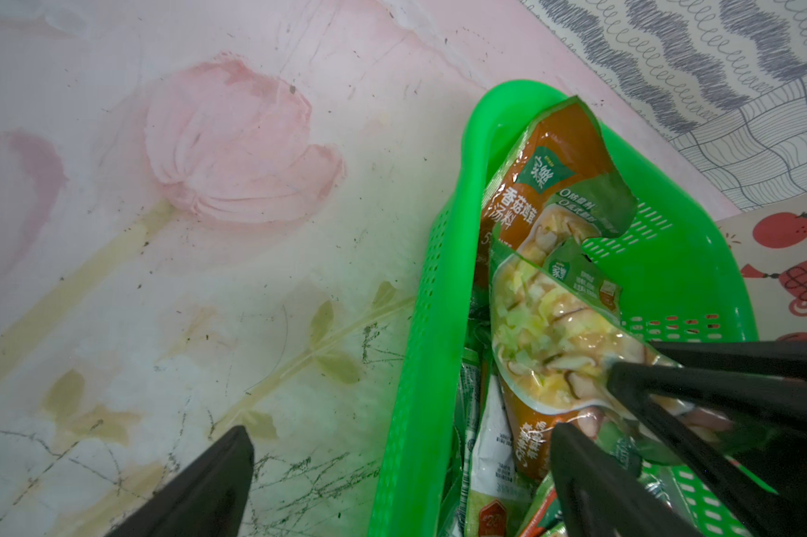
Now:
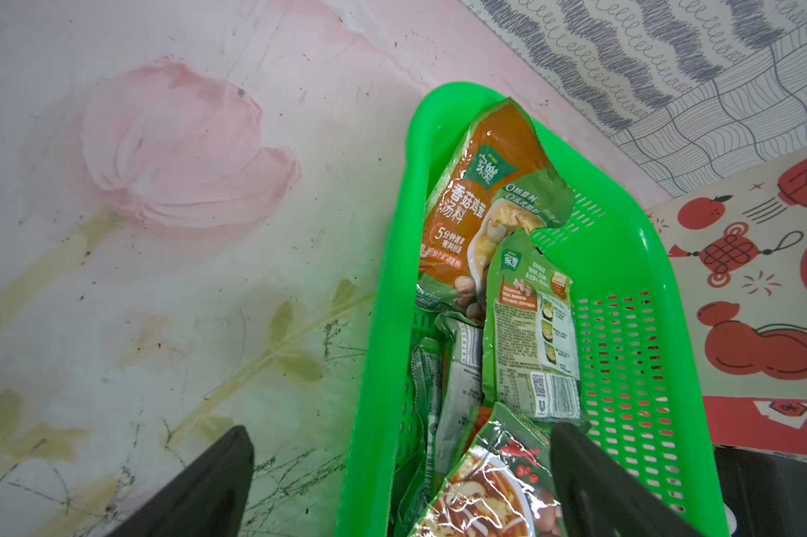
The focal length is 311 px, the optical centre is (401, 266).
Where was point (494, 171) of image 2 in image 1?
[548, 174]
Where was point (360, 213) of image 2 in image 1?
[403, 214]
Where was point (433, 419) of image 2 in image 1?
[470, 434]
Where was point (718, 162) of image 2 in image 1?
[798, 171]
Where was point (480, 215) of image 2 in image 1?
[530, 221]
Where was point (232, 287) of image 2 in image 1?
[277, 284]
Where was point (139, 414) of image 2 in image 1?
[186, 403]
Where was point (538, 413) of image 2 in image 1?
hidden
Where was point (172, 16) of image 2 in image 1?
[232, 14]
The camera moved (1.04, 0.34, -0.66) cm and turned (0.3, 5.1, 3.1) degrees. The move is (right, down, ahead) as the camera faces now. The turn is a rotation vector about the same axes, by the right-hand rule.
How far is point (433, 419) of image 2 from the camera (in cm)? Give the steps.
In image 1: (470, 434)
Lens distortion: small, but non-square pixels can throw off triangulation
Depth ≈ 19.7 cm
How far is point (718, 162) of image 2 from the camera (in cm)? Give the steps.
In image 1: (798, 171)
Lens distortion: small
Corrected for the turn = (798, 171) rotated by (-0.3, -5.1, -3.1) degrees = (727, 163)
Shift in x = 727 − 718 = 9 px, too small to triangulate
Depth ≈ 55.9 cm
